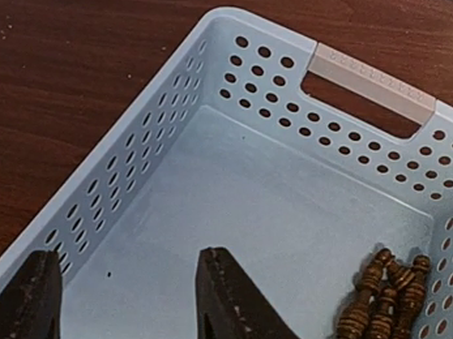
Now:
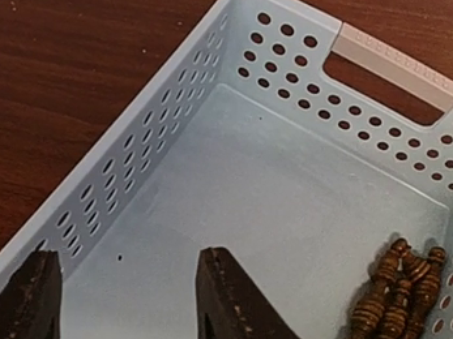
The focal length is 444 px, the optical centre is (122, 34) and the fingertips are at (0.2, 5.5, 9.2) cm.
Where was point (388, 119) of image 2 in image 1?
[367, 133]
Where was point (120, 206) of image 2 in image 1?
[108, 225]
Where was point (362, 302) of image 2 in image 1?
[348, 311]
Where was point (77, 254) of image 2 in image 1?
[67, 271]
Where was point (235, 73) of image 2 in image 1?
[217, 95]
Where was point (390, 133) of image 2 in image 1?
[370, 147]
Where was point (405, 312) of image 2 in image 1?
[390, 319]
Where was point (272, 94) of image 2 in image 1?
[253, 114]
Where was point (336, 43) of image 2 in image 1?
[312, 63]
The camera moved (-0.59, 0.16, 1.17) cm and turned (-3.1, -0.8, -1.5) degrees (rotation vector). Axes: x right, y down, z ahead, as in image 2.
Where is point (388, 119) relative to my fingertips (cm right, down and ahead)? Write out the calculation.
In image 1: (367, 133)
Lens distortion: too large to triangulate
Depth by eye ≈ 22.3 cm
Right of the camera ≈ 15.5 cm
Down from the camera ≈ 5.0 cm
Offset = (right, down, depth) − fingertips = (15.5, 5.0, 22.3) − (0.2, 5.5, 9.2) = (15.3, -0.5, 13.1) cm
Between the fingers? no
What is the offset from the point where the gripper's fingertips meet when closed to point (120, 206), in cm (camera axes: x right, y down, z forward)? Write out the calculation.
In image 1: (108, 225)
Lens distortion: too large to triangulate
Depth by eye ≈ 22.6 cm
Right of the camera ≈ -0.1 cm
Down from the camera ≈ 9.3 cm
Offset = (right, down, depth) − fingertips = (-0.1, 9.3, 22.6) − (0.2, 5.5, 9.2) = (-0.3, 3.8, 13.4) cm
Between the fingers? no
